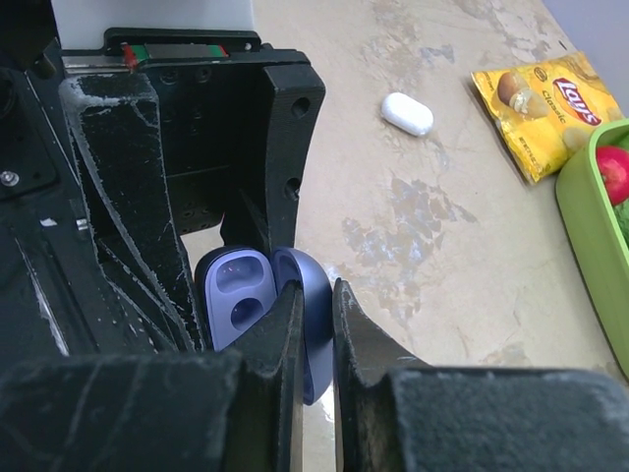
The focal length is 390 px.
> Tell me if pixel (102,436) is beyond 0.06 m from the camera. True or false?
false
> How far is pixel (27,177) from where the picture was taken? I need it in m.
0.342 m
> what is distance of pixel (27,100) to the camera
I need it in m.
0.367 m
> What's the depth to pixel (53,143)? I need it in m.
0.365 m
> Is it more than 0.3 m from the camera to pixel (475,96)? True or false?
true
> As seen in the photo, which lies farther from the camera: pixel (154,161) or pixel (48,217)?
pixel (48,217)
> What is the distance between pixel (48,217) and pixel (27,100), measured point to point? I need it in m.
0.122 m
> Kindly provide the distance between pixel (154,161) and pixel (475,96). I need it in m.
0.520 m
